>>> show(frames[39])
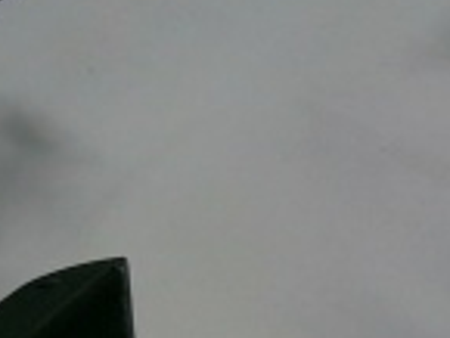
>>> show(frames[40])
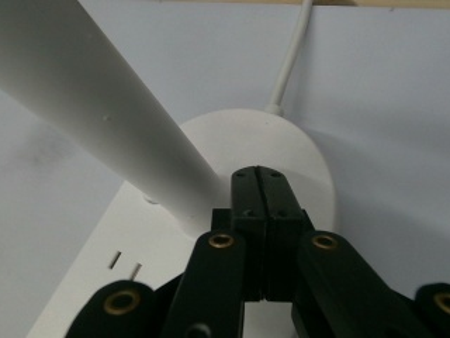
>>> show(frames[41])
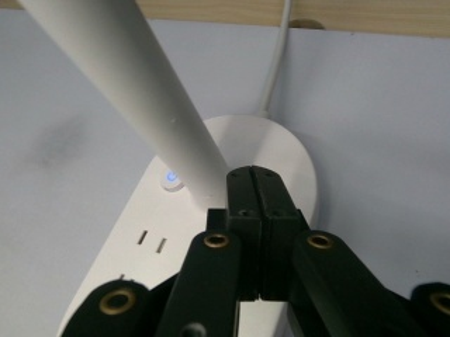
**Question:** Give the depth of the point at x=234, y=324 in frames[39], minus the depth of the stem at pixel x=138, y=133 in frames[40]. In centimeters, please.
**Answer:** 20.3 cm.

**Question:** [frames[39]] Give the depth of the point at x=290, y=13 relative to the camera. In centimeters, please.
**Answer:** Approx. 40.6 cm.

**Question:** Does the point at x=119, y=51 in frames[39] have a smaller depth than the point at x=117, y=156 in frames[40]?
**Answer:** No.

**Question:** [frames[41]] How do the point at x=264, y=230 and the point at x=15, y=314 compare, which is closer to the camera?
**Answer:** The point at x=264, y=230.

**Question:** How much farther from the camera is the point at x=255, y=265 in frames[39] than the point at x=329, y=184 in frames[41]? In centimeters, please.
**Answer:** 11.4 cm.

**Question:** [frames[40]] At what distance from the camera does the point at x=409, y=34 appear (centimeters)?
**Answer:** Approx. 16.7 cm.

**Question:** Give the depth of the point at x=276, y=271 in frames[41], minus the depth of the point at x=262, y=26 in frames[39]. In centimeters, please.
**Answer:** -33.1 cm.

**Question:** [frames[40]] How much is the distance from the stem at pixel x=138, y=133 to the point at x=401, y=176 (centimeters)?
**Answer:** Approx. 11.7 cm.

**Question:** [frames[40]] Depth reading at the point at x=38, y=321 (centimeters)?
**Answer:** Approx. 12.8 cm.

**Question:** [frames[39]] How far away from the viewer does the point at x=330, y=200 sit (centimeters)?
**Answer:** Approx. 29.4 cm.

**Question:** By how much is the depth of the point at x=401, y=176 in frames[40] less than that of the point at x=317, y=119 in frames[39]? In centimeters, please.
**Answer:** 19.8 cm.

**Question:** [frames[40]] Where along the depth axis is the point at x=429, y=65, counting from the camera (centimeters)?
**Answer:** Approx. 15.4 cm.

